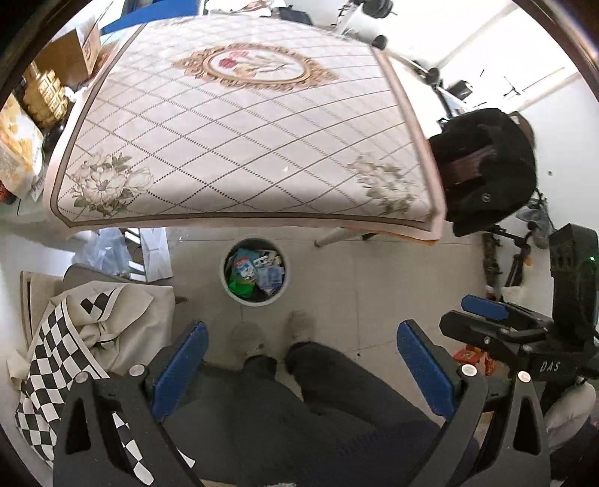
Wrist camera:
What is the distance between the table at (239,124) and the surface at (285,352), measured point to point? Answer: around 96.3 centimeters
farther from camera: the surface at (361,111) than the table at (239,124)? Answer: yes
Give me the range from the camera to the surface at (357,245). Answer: around 123.5 centimeters
